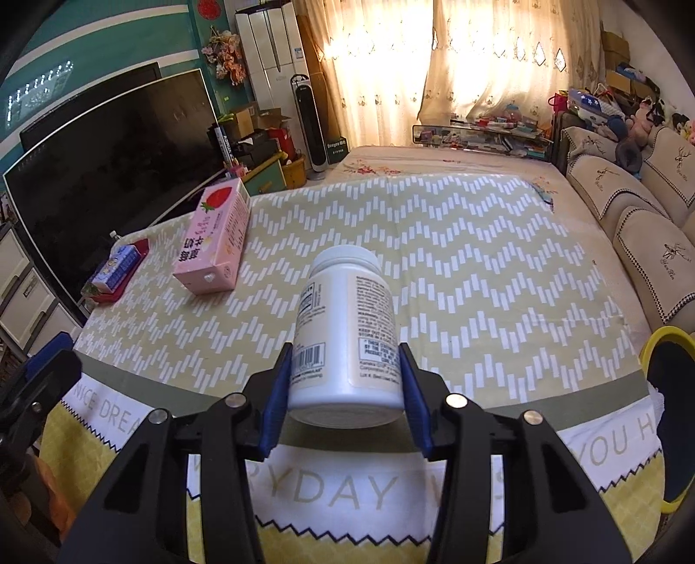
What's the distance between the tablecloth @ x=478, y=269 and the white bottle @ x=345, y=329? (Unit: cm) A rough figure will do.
14 centimeters
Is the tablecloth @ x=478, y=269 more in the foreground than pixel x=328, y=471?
no
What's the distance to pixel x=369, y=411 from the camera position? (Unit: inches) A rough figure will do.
3 inches
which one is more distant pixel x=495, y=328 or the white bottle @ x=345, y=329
pixel x=495, y=328
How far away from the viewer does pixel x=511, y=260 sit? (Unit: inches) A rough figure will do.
7 inches
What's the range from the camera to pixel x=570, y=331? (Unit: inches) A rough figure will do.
5 inches
